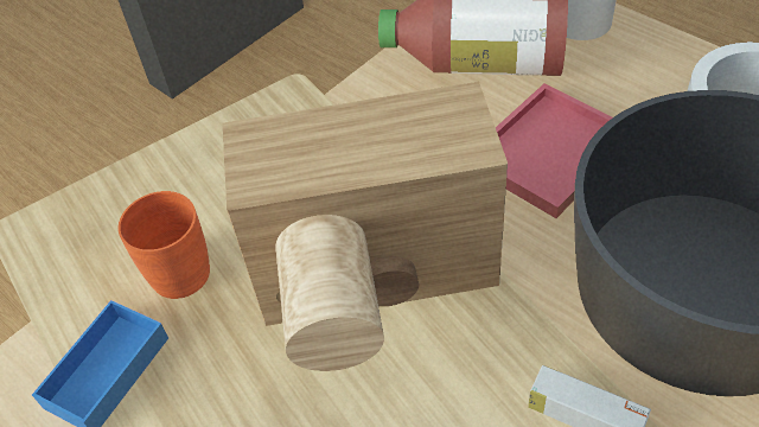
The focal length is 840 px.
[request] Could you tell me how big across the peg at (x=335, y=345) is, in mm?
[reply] 52
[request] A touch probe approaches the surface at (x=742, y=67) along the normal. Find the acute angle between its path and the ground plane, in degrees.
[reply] 0
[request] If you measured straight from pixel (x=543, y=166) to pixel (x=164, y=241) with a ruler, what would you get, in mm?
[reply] 271
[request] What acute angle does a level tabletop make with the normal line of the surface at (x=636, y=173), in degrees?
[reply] 8
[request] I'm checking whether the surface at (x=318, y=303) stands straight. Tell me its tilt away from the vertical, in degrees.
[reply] 80
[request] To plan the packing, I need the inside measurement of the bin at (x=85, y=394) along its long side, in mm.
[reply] 71
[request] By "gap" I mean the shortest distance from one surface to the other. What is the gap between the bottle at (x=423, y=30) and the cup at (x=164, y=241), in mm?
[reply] 213
